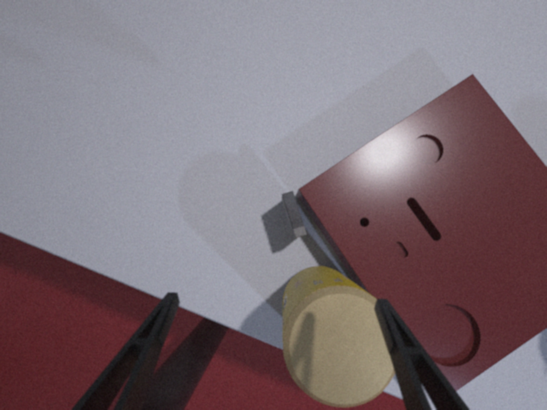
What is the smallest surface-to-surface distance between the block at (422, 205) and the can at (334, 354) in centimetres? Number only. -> 0.5
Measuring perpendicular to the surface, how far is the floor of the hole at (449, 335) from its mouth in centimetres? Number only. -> 0.6
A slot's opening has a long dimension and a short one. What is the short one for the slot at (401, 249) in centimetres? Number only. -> 0.7
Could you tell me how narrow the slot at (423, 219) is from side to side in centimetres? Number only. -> 0.9
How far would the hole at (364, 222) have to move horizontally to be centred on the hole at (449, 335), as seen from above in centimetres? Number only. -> 11.8
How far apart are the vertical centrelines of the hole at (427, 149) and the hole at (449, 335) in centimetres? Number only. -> 16.3
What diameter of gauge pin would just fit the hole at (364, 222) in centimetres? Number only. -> 0.9
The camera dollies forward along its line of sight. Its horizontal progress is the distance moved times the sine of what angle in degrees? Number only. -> 6
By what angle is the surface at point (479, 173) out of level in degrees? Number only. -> 0
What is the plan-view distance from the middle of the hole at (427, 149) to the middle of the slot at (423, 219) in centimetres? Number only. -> 6.4
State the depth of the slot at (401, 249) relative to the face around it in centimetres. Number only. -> 0.4
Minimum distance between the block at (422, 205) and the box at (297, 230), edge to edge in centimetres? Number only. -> 0.6
